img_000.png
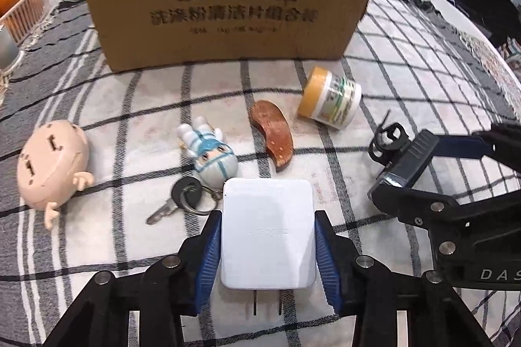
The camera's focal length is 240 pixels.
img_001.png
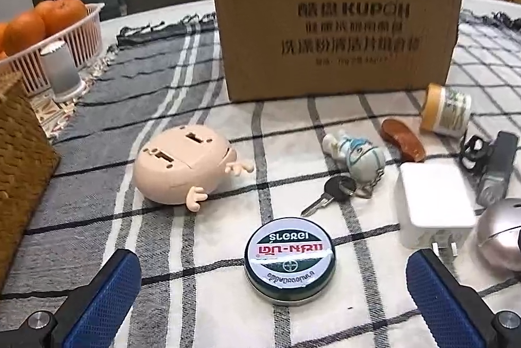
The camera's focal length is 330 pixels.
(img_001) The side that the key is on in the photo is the right.
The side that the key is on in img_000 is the left.
